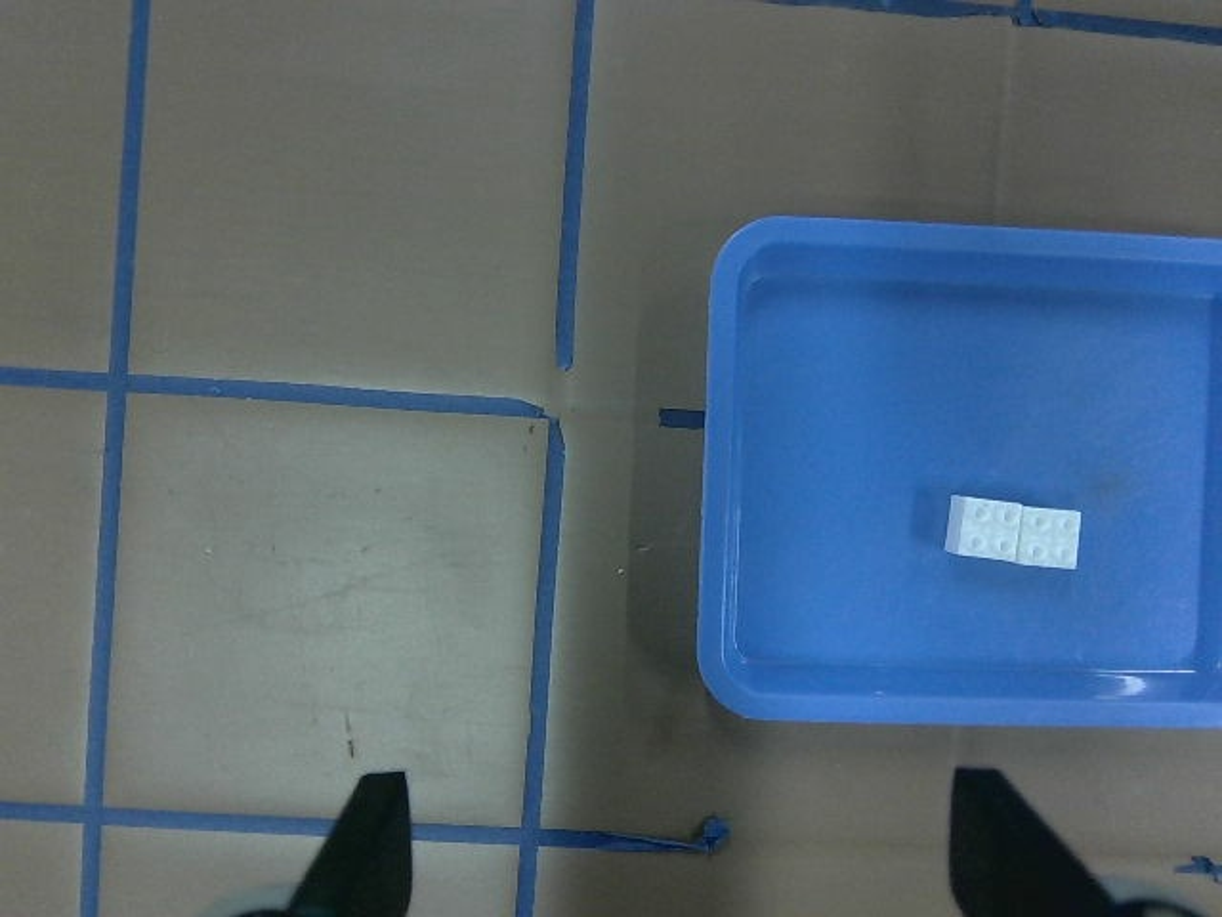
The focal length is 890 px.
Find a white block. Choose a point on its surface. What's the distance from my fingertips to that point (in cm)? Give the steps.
Where the fingertips would meet: at (684, 780), depth ≈ 16.0 cm
White block: at (982, 530), depth ≈ 48.7 cm
Forward = object depth − fingertip depth = 48.7 − 16.0 = 32.7 cm
Right of the fingertips ≈ 18.9 cm
Down from the fingertips ≈ -2.0 cm
Straight-line distance = √(forward² + right² + down²) = √(32.7² + 18.9² + (-2.0)²) = 37.8 cm
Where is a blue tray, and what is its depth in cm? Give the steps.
Pixel: (902, 367)
Opposite edges: (959, 723), (968, 228)
Apparent span = √((968 − 959)² + (723 − 228)²) = 495 px
True span ≈ 26.6 cm
Depth = focal length × true span / apparent span = 890 × 26.6 / 495 = 47.8 cm
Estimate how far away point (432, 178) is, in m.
0.495
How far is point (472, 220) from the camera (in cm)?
49.7
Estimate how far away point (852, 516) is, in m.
0.505
